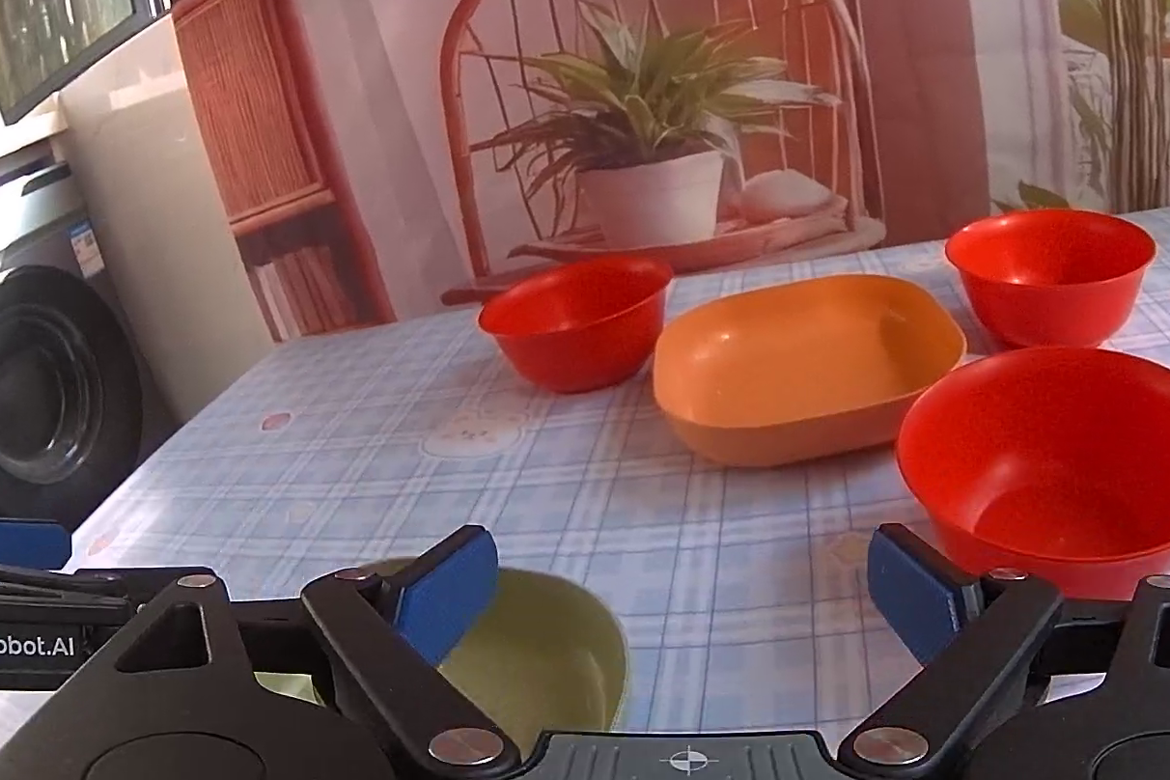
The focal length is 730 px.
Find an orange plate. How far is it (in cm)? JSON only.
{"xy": [806, 368], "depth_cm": 37.8}
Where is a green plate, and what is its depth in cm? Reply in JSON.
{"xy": [541, 657], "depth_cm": 21.4}
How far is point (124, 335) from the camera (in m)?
1.118
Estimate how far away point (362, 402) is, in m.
0.466
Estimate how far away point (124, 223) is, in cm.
110.9
